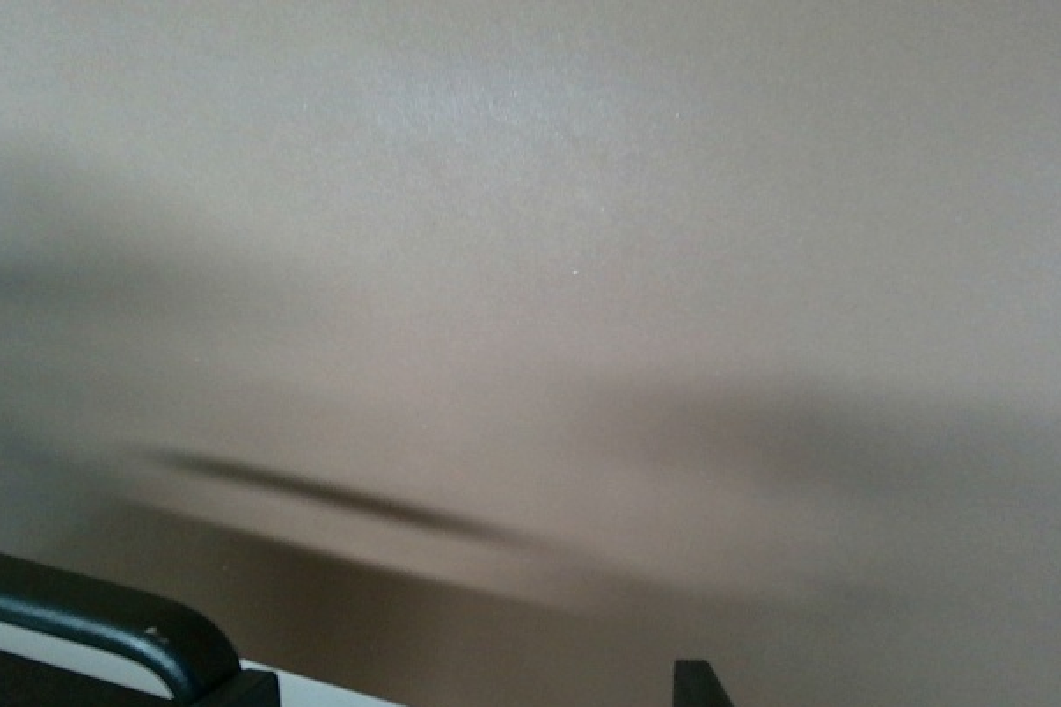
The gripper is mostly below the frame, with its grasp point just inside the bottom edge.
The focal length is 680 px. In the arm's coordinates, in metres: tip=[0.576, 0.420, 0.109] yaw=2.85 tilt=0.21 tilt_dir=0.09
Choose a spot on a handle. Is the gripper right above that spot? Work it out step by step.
Handle: pixel (106, 623)
Going straight down, the gripper lands at: (547, 523)
Error right in the image ≈ -0.066 m
Error up in the image ≈ 0.027 m, ignoring height (the point only appears below the landing spot because of the viewpoint)
Image right, in the arm's axes = (cos(yaw), sin(yaw)) = (cos(2.85), sin(2.85)) = (-0.958, 0.287)
Image up, in the arm's axes = (-sin(yaw), cos(yaw)) = (-0.287, -0.958)
Move = error right × image right + error up × image up = -0.066 × (-0.958, 0.287) + 0.027 × (-0.287, -0.958) = (0.055, -0.045) m
Goal = tip + move = (0.576, 0.420) + (0.055, -0.045) = (0.631, 0.375) m
Distance to move = √(0.055² + (-0.045)²) = 0.071 m
Lined up (within 0.02 m)? 0.071 ≥ 0.02, so no
